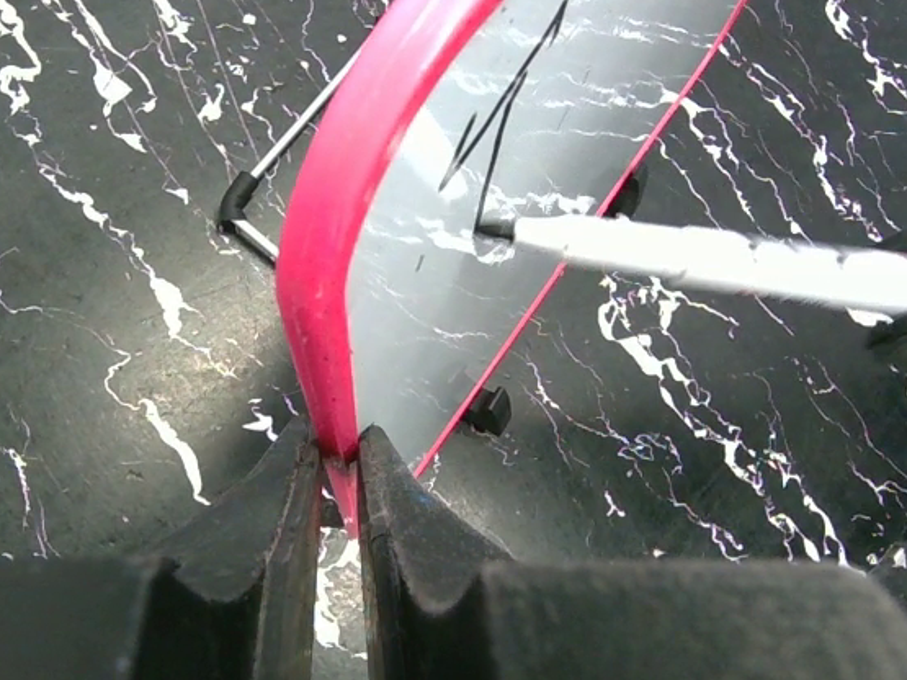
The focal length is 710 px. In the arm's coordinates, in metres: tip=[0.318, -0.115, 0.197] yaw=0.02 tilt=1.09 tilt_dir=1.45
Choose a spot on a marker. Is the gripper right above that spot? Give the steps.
Marker: pixel (848, 278)
Where the gripper would land: (239, 464)
Error right in the picture ≈ 0.072 m
Error up in the picture ≈ 0.023 m
Picture right, in the arm's axes = (cos(yaw), sin(yaw)) = (cos(0.02), sin(0.02)) = (1.000, 0.020)
Picture up, in the arm's axes = (-sin(yaw), cos(yaw)) = (-0.020, 1.000)
Move = error right × picture right + error up × picture up = 0.072 × (1.000, 0.020) + 0.023 × (-0.020, 1.000) = (0.072, 0.024) m
Target = tip + move = (0.318, -0.115) + (0.072, 0.024) = (0.390, -0.091) m
Distance to move = √(0.072² + 0.024²) = 0.076 m
Lined up (within 0.02 m)? 0.076 ≥ 0.02, so no
